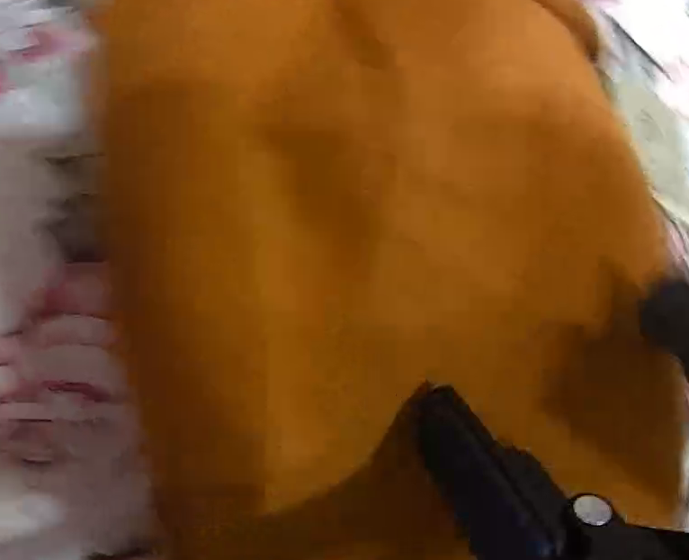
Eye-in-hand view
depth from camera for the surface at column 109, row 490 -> About 11.8 centimetres.
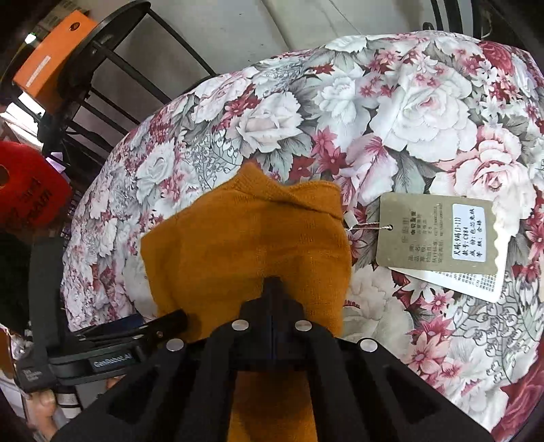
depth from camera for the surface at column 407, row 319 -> About 9.8 centimetres.
